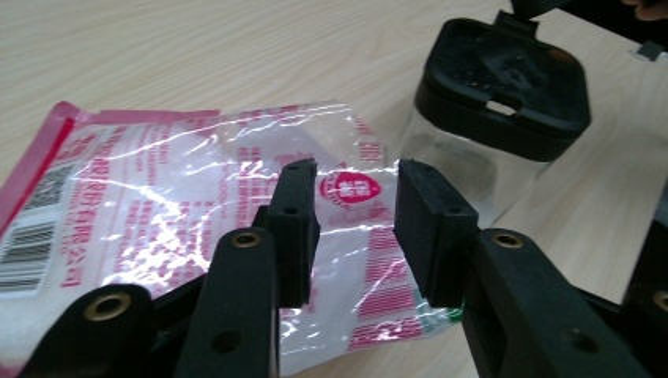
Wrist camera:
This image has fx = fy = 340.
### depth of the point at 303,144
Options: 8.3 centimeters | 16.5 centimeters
16.5 centimeters

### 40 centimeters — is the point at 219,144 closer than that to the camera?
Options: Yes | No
Yes

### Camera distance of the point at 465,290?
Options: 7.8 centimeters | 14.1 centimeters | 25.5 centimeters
7.8 centimeters

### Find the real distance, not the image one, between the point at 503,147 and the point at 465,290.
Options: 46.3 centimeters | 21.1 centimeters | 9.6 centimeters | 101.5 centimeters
9.6 centimeters

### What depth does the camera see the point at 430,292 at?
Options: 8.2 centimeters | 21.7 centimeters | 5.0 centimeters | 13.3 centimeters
8.2 centimeters

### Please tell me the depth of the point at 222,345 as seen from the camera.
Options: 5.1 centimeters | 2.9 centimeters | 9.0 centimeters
5.1 centimeters

